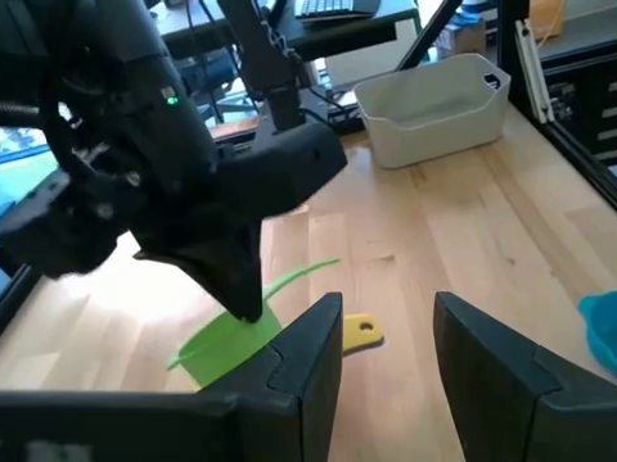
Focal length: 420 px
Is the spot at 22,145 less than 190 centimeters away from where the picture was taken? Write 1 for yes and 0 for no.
0
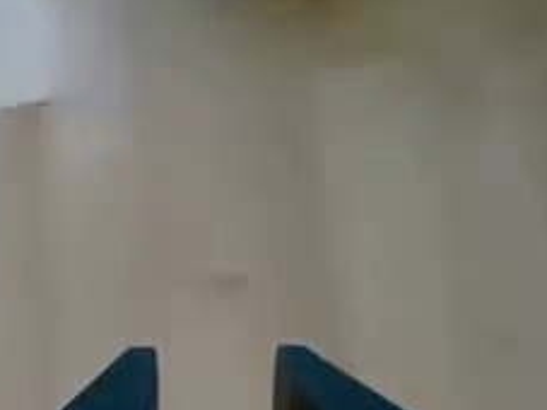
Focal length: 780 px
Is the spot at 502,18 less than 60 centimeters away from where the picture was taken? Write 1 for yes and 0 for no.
1
